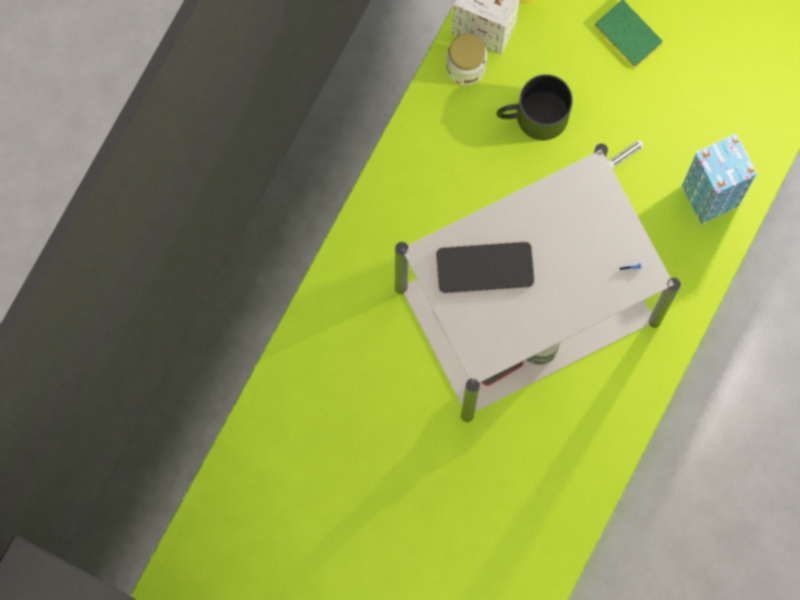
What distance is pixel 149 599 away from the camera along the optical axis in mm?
4269

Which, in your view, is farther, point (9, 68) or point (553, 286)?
point (9, 68)

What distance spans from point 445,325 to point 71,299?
560 mm

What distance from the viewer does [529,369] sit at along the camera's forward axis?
433.8cm

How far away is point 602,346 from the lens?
4.345 m

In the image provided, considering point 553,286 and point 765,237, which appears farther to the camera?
point 765,237

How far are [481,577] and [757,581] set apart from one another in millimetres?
989

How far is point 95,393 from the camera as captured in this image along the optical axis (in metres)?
4.595

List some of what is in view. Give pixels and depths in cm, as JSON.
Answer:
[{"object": "jar", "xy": [466, 59], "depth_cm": 434.4}, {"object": "phone", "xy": [485, 267], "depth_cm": 406.4}]

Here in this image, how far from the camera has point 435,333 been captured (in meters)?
4.349

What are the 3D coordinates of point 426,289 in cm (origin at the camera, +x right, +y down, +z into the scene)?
(4.0, -1.6, 406.5)

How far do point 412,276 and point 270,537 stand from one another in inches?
18.87

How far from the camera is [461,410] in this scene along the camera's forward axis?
13.996 feet

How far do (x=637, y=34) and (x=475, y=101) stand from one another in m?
0.287

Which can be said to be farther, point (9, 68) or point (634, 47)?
point (9, 68)

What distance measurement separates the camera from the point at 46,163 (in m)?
5.252

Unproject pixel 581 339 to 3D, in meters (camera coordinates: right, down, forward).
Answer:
(0.292, 0.063, 4.347)

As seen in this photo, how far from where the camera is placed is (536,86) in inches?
173.08
